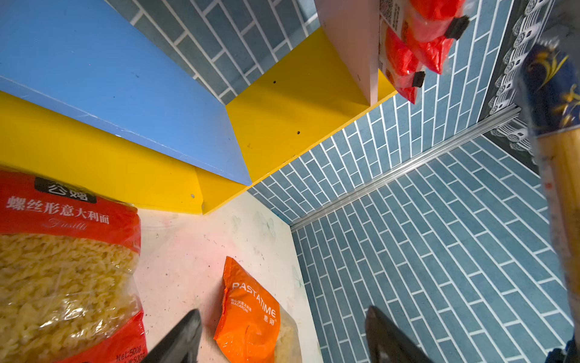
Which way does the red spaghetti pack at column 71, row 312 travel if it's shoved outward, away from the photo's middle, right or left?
left

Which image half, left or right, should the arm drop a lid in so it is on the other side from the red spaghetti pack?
right

